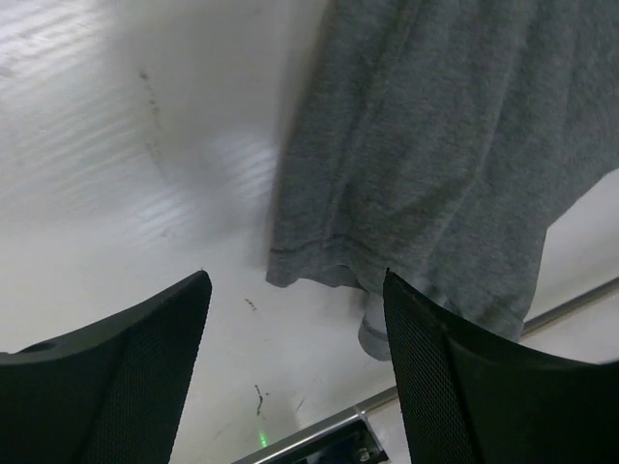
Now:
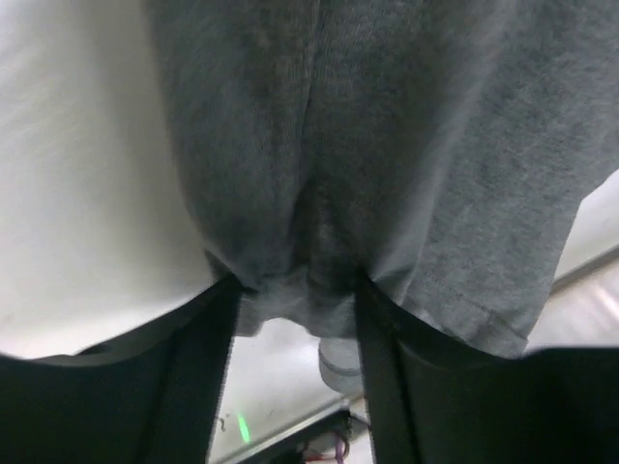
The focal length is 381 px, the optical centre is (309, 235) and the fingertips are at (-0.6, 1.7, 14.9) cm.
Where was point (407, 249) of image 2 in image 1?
[433, 238]
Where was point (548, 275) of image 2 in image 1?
[535, 263]
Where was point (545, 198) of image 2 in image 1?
[528, 194]
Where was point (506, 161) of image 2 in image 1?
[503, 165]
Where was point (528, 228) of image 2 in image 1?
[519, 220]
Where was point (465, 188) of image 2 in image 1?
[477, 186]
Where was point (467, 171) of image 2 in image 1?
[479, 174]
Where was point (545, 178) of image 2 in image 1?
[527, 178]
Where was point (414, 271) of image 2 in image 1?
[436, 259]
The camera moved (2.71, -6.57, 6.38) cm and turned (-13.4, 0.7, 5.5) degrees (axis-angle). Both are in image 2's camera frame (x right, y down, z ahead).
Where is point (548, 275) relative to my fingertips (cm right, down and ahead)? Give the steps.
In image 1: (535, 263)
Lens distortion: small
With the camera's turn undone = (535, 263) rotated by (13.4, -0.7, -5.5) degrees = (530, 152)
Parallax in y = 152 - 275 = -123 px
Pixels from centre = 152 - 235 = -83 px
Depth = (focal length * move down - pixels from centre * move ahead) / parallax = (381 * (-6.57) - (-83) * 6.38) / (-123) = (-2503.17 - (-529.54)) / (-123) = -1973.63 / (-123) = 16.0 cm
Right of the camera ≈ 10.2 cm
Down from the camera ≈ 1.7 cm
From the fingertips = (right, down, depth) - fingertips = (10.2, 1.7, 16.0) - (-0.6, 1.7, 14.9) = (10.8, 0.0, 1.1) cm
Would closing now pinch that exact spot? no
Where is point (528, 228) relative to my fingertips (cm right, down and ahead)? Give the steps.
In image 1: (519, 220)
Lens distortion: small
With the camera's turn undone = (519, 220) rotated by (13.4, -0.7, -5.5) degrees = (515, 108)
Parallax in y = 108 - 228 = -120 px
Pixels from centre = 108 - 235 = -127 px
Depth = (focal length * move down - pixels from centre * move ahead) / parallax = (381 * (-6.57) - (-127) * 6.38) / (-120) = (-2503.17 - (-810.26)) / (-120) = -1692.91 / (-120) = 14.1 cm
Right of the camera = (x - centre x) * depth / focal length = (528 - 309) * 14.1 / 381 = 8.1 cm
Down from the camera = (y - centre y) * depth / focal length = (228 - 235) * 14.1 / 381 = -0.3 cm
From the fingertips = (right, down, depth) - fingertips = (8.1, -0.3, 14.1) - (-0.6, 1.7, 14.9) = (8.7, -2.0, -0.8) cm
Would closing now pinch that exact spot? no
